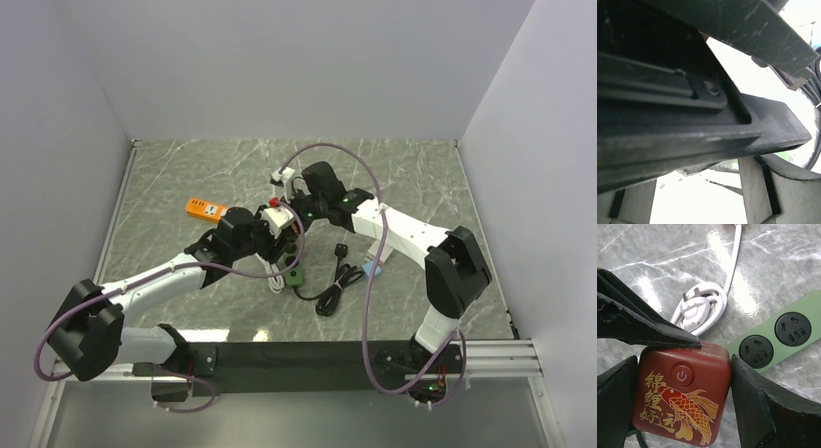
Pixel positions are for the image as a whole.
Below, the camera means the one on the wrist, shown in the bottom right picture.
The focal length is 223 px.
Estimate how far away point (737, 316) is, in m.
0.277
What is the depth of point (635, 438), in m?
0.303
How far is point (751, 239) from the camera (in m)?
0.277
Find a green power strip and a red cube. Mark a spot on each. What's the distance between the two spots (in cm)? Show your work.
Green power strip: pixel (789, 335), depth ≈ 23.5 cm
Red cube: pixel (681, 402), depth ≈ 13.0 cm
Offset across the image ≈ 11.6 cm
Depth offset = 23.5 - 13.0 = 10.5 cm
Distance = sqrt(offset across the image^2 + depth offset^2) = sqrt(11.6^2 + 10.5^2) = 15.6 cm
